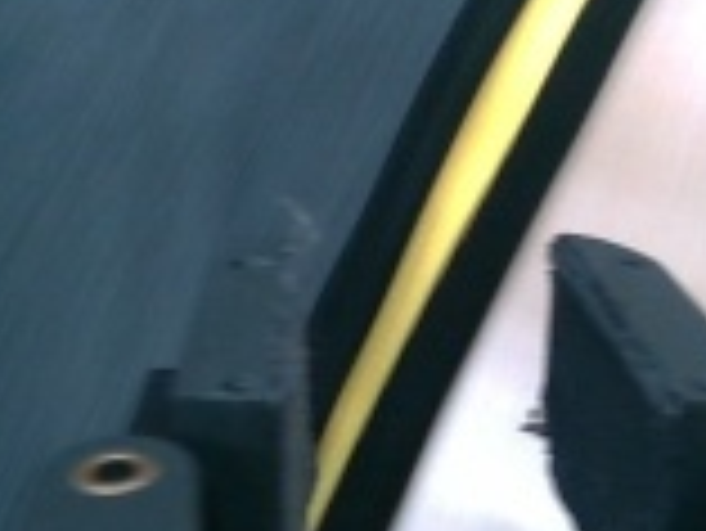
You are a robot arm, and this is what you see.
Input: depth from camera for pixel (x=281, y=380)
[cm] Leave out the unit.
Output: 8
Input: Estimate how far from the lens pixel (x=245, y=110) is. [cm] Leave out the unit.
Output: 18
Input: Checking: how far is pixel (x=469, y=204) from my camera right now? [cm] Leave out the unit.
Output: 17
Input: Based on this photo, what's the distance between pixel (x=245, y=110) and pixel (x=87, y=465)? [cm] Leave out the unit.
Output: 12
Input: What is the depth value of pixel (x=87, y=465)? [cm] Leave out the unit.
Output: 7
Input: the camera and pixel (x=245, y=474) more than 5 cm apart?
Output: yes
